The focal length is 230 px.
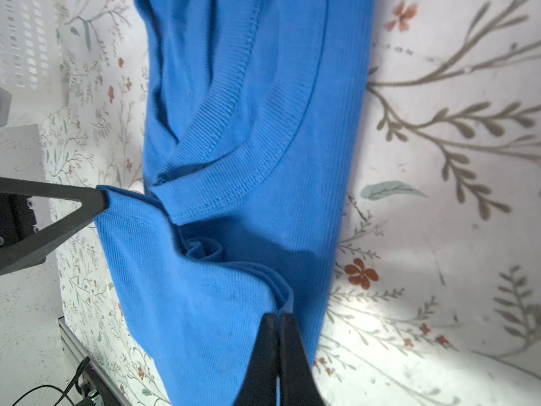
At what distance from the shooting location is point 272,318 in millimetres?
88

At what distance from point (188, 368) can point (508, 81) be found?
0.228 m

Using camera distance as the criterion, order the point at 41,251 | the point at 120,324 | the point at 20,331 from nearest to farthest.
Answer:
the point at 41,251 → the point at 120,324 → the point at 20,331

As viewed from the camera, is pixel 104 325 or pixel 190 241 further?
pixel 104 325

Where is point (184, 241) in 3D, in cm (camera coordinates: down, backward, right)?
(2.4, -15.4, -5.7)

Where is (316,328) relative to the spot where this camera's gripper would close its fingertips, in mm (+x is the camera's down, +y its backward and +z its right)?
(14, -25, 22)

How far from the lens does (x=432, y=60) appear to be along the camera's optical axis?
81 mm

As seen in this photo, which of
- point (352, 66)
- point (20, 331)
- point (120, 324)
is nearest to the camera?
point (352, 66)

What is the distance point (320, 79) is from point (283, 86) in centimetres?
1.7

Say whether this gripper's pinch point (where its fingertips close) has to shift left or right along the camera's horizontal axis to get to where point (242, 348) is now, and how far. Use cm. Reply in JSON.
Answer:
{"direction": "left", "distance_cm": 1.9}

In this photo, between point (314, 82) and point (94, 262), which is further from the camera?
point (94, 262)

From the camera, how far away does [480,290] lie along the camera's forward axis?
0.081 m

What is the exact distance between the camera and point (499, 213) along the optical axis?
0.075 metres

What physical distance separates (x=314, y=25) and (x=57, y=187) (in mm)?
201

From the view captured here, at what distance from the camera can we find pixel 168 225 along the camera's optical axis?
15.7 cm

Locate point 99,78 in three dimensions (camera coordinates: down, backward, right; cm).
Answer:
(-13.7, -27.1, -20.0)

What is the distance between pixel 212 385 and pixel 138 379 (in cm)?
21.0

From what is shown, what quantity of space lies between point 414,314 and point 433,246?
0.097 ft

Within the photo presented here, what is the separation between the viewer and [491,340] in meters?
0.081

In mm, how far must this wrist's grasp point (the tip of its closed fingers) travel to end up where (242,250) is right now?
54

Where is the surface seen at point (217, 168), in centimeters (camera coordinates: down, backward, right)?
(-1.9, -13.1, -3.0)

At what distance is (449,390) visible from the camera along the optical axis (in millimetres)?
91

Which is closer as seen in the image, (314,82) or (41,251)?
(314,82)

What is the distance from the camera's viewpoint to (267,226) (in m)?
0.128

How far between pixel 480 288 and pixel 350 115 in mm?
79

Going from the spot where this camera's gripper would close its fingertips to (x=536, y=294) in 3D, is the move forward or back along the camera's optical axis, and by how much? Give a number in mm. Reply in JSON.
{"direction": "back", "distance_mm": 24}

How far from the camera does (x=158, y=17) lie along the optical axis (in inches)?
6.40
